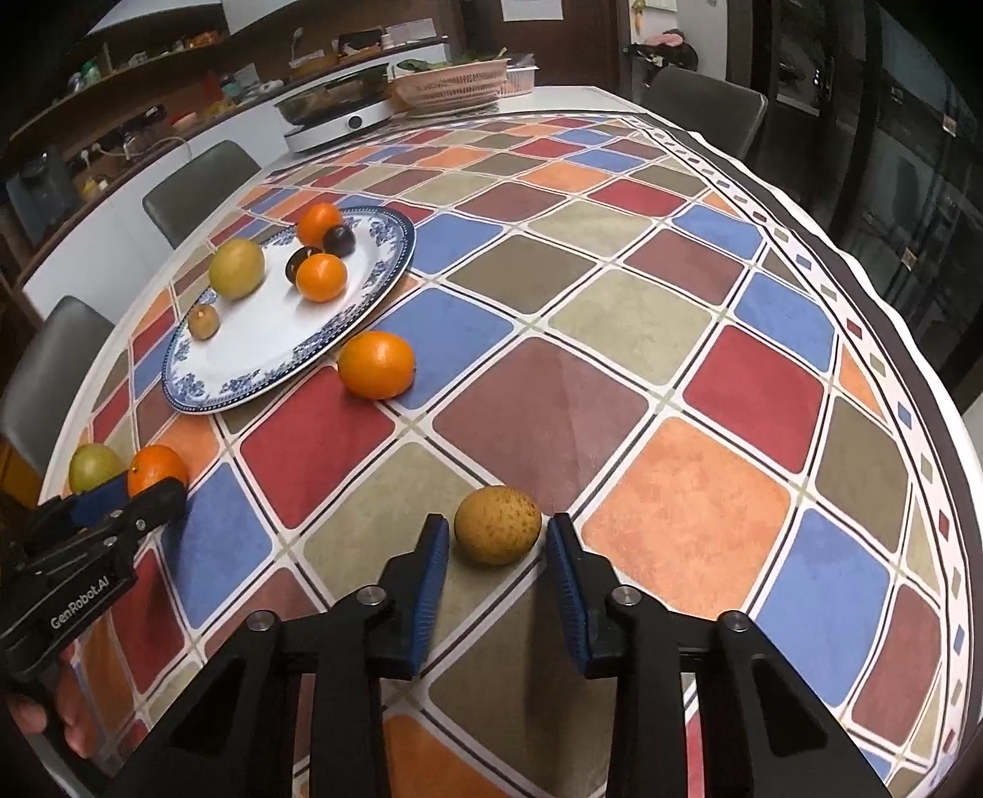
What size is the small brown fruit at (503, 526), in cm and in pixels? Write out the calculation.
Real span ≈ 2.7 cm
Opposite edges: (453, 529), (542, 524)
Span in the image = sqrt((542 - 453)^2 + (529 - 524)^2) = 89 px
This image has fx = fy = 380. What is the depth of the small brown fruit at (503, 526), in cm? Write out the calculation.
Distance = focal length * real span / span in the image = 380 * 2.7 / 89 = 11.5 cm
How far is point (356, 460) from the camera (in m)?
0.15
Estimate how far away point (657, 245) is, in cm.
21.4
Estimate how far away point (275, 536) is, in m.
0.14
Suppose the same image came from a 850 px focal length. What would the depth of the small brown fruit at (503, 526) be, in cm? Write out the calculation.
Distance = focal length * real span / span in the image = 850 * 2.7 / 89 = 25.8 cm
